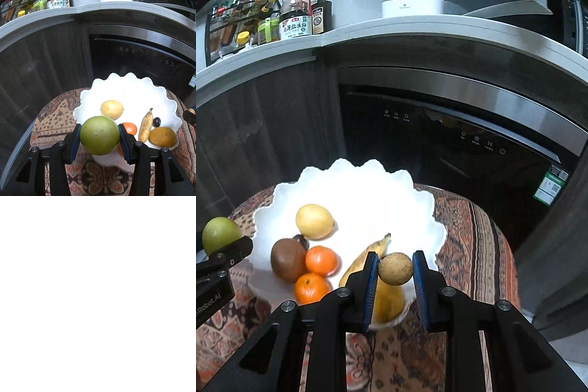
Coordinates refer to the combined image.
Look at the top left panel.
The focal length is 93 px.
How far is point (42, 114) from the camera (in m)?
0.28
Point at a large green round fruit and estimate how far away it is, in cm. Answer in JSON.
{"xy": [99, 135], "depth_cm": 8.6}
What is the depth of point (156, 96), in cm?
25.7
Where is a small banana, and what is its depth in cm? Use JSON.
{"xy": [146, 125], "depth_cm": 21.3}
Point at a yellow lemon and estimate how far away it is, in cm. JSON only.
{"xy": [112, 109], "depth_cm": 22.7}
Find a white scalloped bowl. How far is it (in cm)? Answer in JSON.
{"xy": [130, 90], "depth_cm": 29.4}
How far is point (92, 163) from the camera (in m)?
0.19
